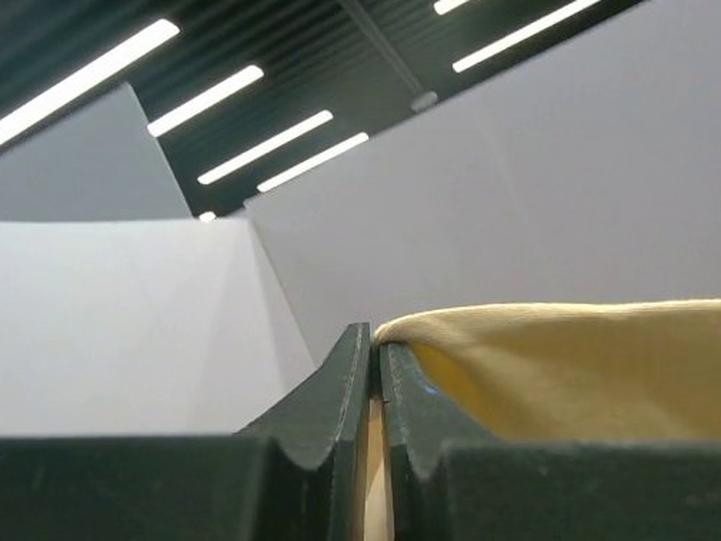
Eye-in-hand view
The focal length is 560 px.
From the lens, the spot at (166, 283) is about 66.3 centimetres away.
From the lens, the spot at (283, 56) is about 312.4 centimetres away.
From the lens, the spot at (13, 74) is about 264.1 centimetres away.
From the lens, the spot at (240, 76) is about 311.3 centimetres away.
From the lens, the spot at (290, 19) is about 285.3 centimetres away.
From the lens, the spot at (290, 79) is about 334.5 centimetres away.
